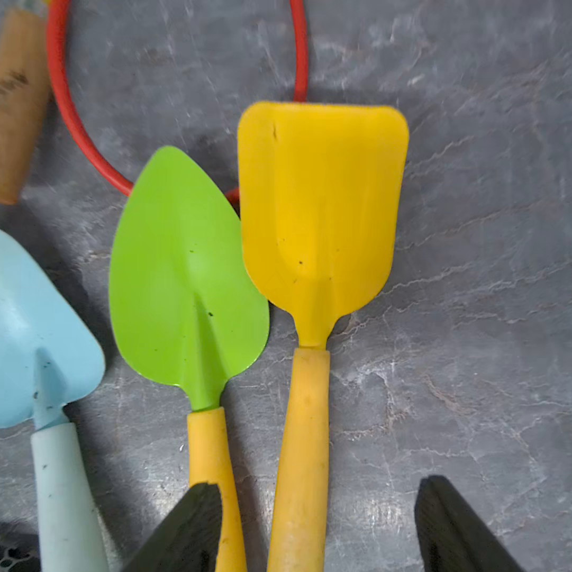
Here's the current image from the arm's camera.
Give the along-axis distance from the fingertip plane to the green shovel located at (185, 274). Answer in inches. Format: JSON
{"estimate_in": 4.0}
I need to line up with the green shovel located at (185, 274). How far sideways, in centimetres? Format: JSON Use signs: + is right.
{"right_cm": -6.7}
